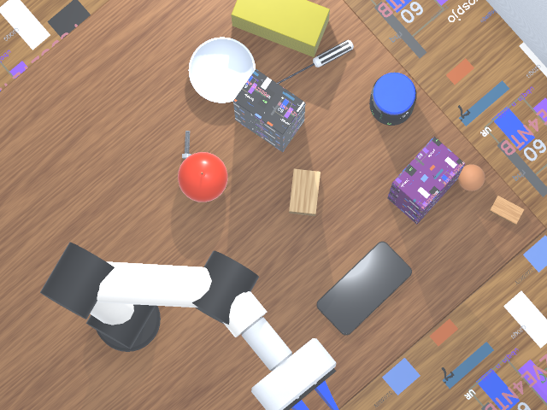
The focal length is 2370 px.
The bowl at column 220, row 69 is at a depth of 3.83m.
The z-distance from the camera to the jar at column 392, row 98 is 3.72m.
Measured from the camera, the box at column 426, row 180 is 3.63m away.
